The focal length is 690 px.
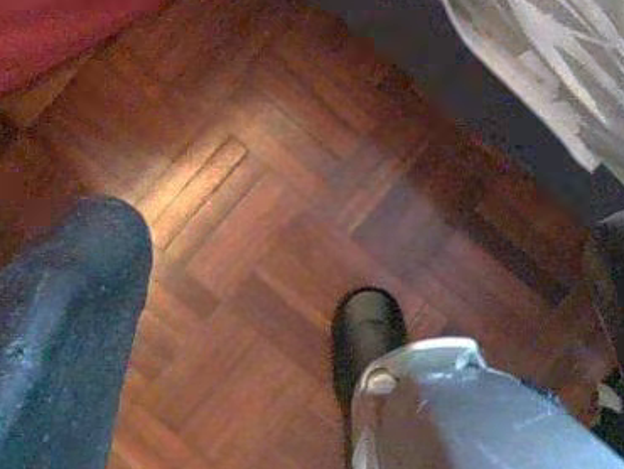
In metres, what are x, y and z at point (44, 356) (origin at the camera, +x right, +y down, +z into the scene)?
(-0.025, 0.011, 0.064)

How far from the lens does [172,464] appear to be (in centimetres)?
64.6

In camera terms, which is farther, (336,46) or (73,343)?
(336,46)

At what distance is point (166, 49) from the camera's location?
63.1 centimetres

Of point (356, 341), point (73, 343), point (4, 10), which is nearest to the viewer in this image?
point (73, 343)

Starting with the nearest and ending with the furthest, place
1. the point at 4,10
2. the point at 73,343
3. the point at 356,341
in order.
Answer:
the point at 73,343, the point at 4,10, the point at 356,341

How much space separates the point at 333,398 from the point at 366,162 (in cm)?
22.2

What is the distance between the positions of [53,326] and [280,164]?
0.58 metres

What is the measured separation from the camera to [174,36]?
0.63 meters

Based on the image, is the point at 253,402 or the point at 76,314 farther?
the point at 253,402

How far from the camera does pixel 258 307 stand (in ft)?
2.10

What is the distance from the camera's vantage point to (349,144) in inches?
25.11

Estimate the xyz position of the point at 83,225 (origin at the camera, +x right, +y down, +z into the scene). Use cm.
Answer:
(-2.9, -0.1, 8.6)

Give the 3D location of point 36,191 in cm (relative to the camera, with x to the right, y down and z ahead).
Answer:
(-25.5, -4.0, 63.6)

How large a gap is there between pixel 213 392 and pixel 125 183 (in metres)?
0.21

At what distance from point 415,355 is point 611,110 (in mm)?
179

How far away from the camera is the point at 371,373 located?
1.297 ft

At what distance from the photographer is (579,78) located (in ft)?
1.24

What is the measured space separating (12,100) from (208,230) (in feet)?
0.71

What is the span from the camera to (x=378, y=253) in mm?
640

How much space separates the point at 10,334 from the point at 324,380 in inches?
23.38

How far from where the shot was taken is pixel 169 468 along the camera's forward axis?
64.7 cm

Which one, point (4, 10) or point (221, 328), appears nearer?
point (4, 10)
